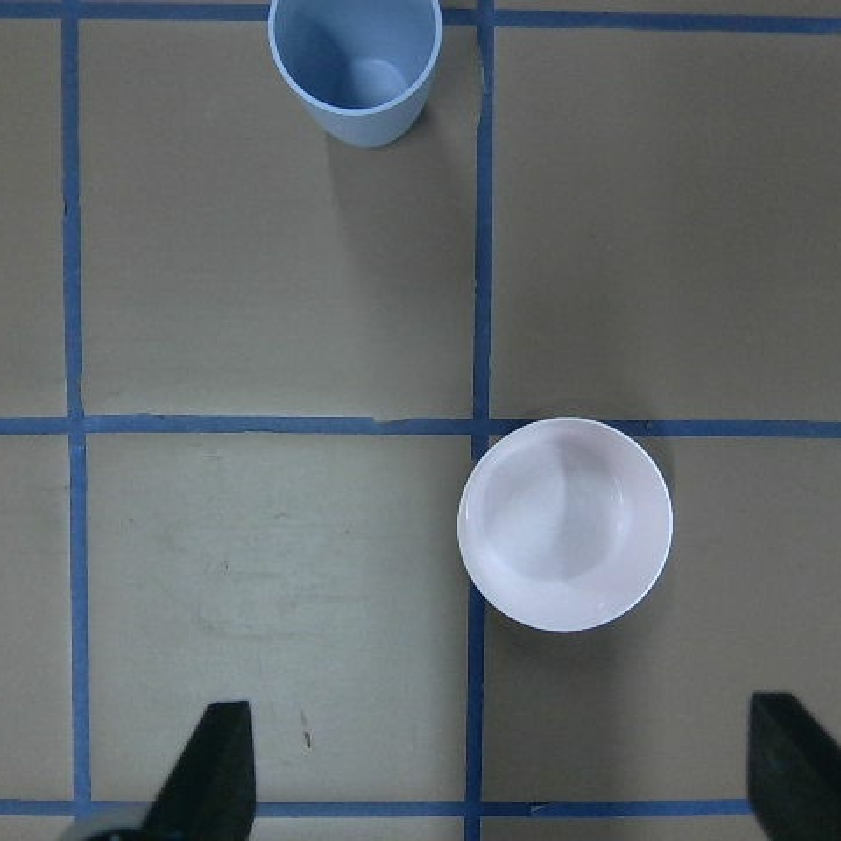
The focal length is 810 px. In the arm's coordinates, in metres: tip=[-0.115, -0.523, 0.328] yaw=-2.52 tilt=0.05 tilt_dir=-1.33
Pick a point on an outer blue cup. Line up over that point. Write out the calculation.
Outer blue cup: at (360, 60)
Going straight down, the gripper lands at: (444, 484)
Error right in the image ≈ -0.046 m
Error up in the image ≈ 0.247 m
Image right, in the arm's axes = (cos(yaw), sin(yaw)) = (cos(-2.52), sin(-2.52)) = (-0.813, -0.582)
Image up, in the arm's axes = (-sin(yaw), cos(yaw)) = (0.582, -0.813)
Move = error right × image right + error up × image up = -0.046 × (-0.813, -0.582) + 0.247 × (0.582, -0.813) = (0.181, -0.174) m
Goal = tip + move = (-0.115, -0.523) + (0.181, -0.174) = (0.066, -0.697) m
Distance to move = √(0.181² + (-0.174)²) = 0.251 m
Already lined up (within 0.02 m)? 0.251 ≥ 0.02, so no
